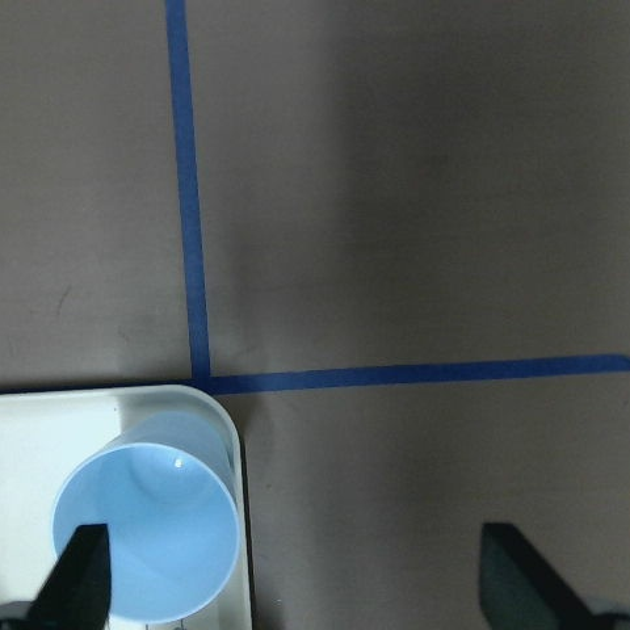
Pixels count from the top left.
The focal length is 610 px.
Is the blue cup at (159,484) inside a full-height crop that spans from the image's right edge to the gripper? No
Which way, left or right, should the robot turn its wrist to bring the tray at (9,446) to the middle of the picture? Left
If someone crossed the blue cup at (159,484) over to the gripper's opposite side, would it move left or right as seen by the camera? Right
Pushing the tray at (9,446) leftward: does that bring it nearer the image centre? No
